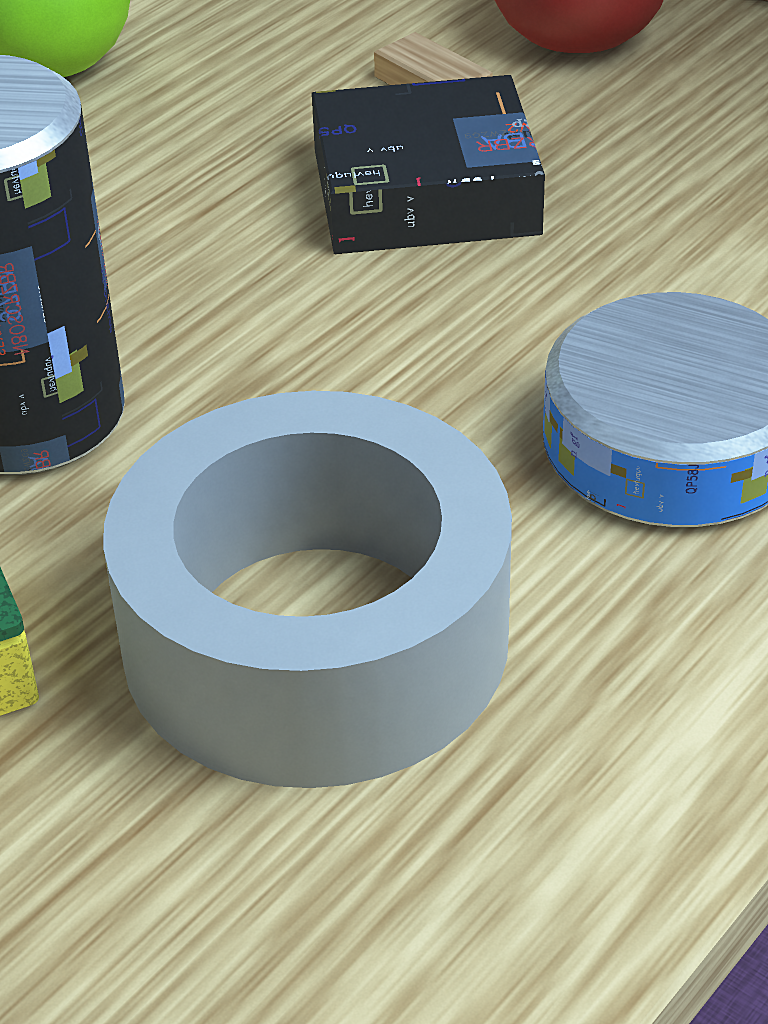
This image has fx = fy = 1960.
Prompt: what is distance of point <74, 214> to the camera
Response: 59.0 cm

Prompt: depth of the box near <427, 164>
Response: 72.2 cm

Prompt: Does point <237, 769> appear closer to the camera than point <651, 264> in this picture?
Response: yep

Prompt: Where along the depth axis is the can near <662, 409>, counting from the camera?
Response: 60.4 cm

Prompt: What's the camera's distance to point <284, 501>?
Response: 59.7 cm

